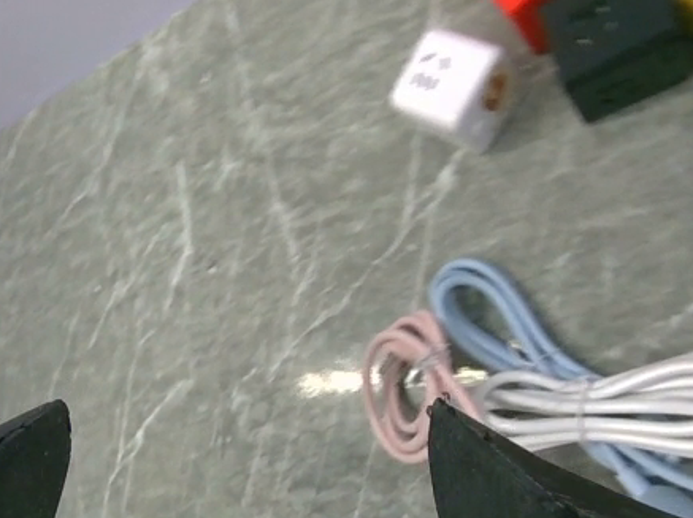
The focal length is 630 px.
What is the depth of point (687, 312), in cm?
34.9
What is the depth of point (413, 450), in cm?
43.8
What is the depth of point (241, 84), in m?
0.586
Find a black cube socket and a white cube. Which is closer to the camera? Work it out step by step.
Black cube socket: pixel (624, 49), depth ≈ 33.1 cm
White cube: pixel (454, 87), depth ≈ 38.8 cm
Depths: 33.1 < 38.8
Answer: black cube socket
